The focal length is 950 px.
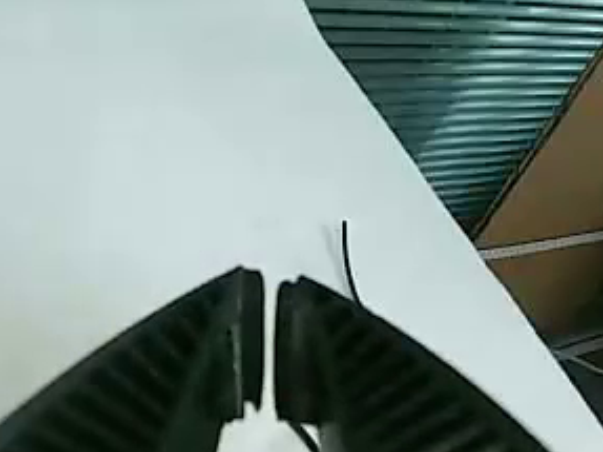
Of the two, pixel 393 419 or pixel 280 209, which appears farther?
pixel 280 209

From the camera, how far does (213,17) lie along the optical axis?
0.786 m

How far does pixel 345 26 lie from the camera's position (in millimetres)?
973

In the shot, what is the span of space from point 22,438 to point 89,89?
23.06 inches

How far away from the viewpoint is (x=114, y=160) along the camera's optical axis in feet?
2.042

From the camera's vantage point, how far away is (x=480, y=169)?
1.289 meters

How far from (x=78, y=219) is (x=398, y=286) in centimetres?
22.0

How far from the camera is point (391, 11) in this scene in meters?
0.986

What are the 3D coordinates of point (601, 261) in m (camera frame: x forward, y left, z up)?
(1.617, -0.502, -0.058)

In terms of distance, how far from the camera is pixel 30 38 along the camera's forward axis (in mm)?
667

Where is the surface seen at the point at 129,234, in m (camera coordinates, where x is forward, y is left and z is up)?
(0.586, 0.106, -0.005)

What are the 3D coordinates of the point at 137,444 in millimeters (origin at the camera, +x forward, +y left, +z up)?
(97, 16, -22)

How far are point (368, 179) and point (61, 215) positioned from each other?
247 millimetres

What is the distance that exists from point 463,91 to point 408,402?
107.5cm

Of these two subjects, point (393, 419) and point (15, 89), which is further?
point (15, 89)

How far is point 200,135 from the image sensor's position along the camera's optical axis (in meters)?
0.675

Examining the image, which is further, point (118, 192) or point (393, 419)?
point (118, 192)

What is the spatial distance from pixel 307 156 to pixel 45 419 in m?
0.618

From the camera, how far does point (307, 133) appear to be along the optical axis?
730 mm

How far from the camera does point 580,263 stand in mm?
1587

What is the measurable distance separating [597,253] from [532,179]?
321 millimetres
